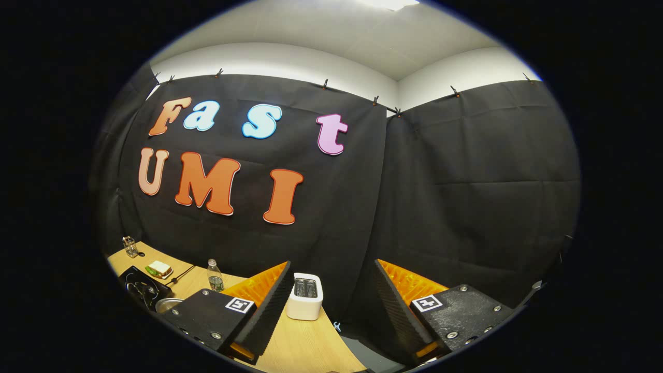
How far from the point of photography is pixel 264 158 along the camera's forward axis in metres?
0.751

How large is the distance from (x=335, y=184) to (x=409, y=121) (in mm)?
654

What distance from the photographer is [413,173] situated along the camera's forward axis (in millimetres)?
810

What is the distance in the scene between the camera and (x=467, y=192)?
0.533 meters

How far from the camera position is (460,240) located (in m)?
0.529

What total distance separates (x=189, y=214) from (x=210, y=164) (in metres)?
0.306

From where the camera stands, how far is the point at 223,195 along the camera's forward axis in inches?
27.79

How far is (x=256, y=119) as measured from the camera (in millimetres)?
721

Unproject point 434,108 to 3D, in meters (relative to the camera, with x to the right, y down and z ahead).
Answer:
(0.601, -0.604, 0.680)

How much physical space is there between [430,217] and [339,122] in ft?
2.398

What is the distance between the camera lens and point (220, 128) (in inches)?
26.35

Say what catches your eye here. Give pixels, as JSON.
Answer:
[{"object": "white toaster", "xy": [305, 295]}, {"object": "water bottle", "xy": [213, 277]}, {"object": "glass holder", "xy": [128, 246]}, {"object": "cooktop", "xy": [135, 287]}, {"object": "sandwich", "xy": [158, 269]}]

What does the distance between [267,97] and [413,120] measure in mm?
863

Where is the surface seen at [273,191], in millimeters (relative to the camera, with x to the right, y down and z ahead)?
(-256, -62, 781)

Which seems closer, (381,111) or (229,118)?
(229,118)

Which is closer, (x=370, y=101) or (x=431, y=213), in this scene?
(x=431, y=213)

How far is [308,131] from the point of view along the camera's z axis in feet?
2.652
